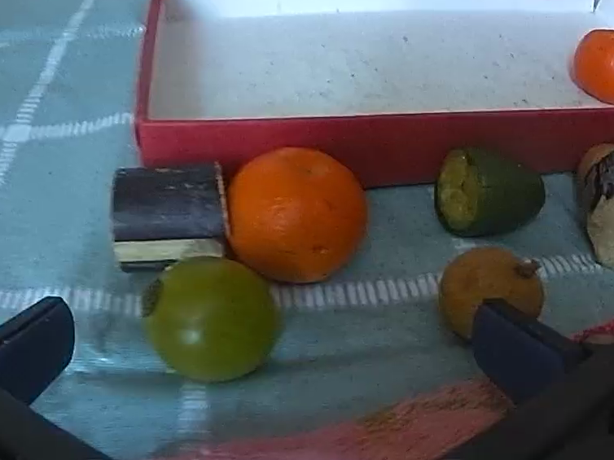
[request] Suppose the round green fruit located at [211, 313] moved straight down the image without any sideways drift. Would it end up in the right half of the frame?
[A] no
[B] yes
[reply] [A]
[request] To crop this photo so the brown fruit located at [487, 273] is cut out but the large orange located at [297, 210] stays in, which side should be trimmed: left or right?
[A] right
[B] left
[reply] [A]
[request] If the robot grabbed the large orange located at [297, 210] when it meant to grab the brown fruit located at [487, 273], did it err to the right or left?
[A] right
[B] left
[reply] [B]
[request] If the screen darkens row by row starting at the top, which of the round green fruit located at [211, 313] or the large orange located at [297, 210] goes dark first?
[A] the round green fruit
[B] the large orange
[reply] [B]
